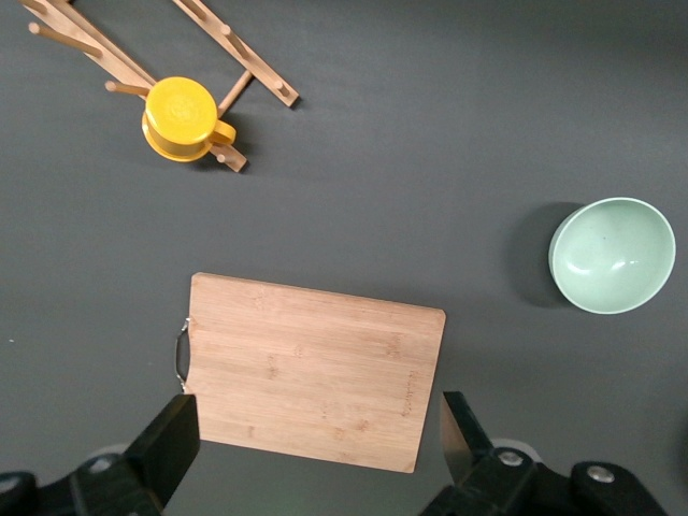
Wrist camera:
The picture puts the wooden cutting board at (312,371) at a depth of 55.5 cm.
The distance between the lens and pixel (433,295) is 54.0 cm.
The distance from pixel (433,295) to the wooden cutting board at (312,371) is 18.9 cm.
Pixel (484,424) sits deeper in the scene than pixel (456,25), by 9.4 cm.
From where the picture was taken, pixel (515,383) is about 55.8 cm away.
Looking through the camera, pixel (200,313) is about 54.8 cm away.
